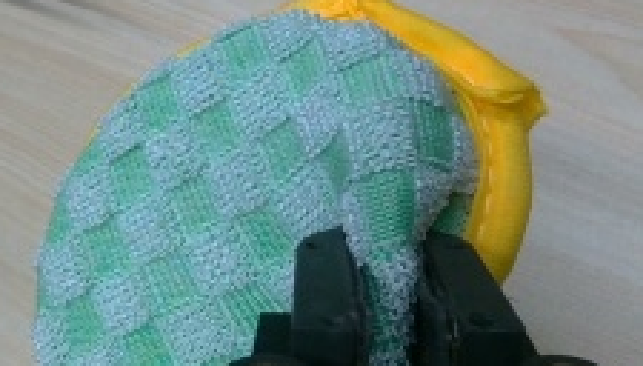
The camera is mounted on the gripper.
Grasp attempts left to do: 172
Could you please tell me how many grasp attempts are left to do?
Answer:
There are 172 grasp attempts left to do.
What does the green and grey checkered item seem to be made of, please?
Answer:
Woven, textured fabric
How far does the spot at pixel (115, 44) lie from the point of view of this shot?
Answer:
Around 249 millimetres.
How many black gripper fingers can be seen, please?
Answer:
Two gripper fingers
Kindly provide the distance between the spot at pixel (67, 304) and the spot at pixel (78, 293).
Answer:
Around 5 millimetres.
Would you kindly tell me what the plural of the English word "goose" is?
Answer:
The plural of "goose" is "geese".
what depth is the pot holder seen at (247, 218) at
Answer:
Around 119 millimetres.
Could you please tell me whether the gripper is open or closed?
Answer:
The gripper is closed on a pinched part of the checkered pad.
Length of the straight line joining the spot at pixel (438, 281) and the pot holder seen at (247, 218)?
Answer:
Around 45 millimetres.
